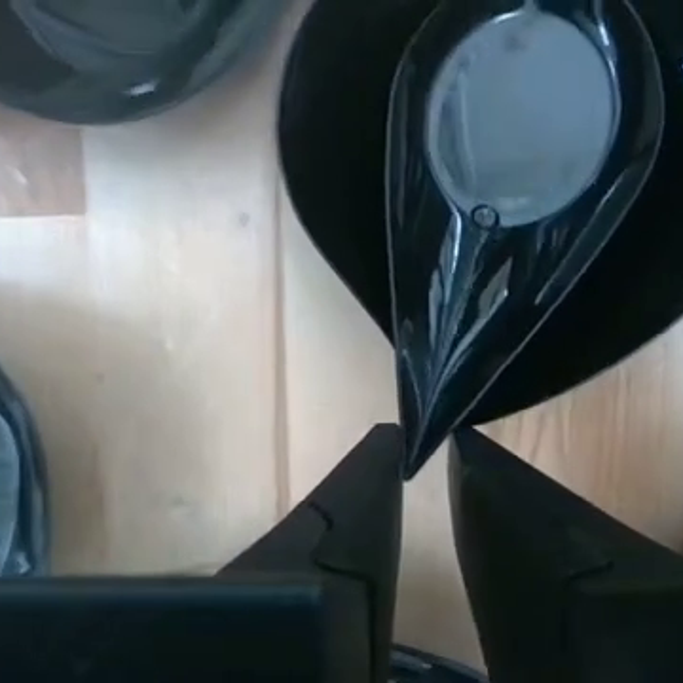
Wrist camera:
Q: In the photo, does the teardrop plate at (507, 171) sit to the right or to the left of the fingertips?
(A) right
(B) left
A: (A) right
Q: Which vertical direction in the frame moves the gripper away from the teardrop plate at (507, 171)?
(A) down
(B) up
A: (A) down
